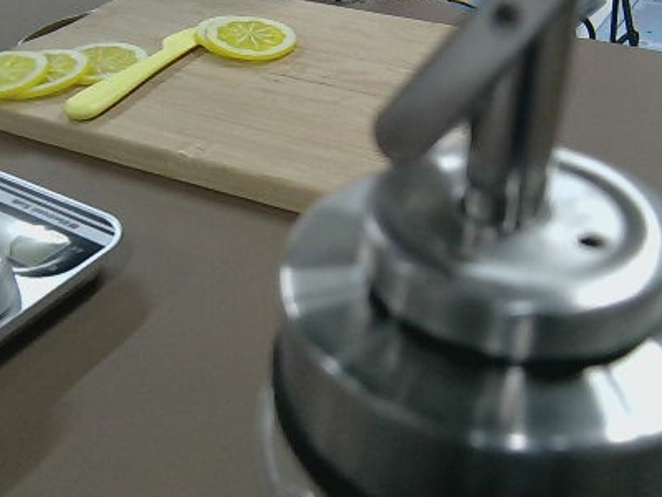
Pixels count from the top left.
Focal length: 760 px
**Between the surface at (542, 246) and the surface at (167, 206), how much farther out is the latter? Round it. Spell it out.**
twenty-three centimetres

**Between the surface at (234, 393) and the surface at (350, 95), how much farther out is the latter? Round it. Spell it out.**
sixteen centimetres

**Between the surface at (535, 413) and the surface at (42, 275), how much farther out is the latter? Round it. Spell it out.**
sixteen centimetres

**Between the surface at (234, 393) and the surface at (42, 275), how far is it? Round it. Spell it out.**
nine centimetres

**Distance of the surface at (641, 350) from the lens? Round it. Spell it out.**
sixteen centimetres

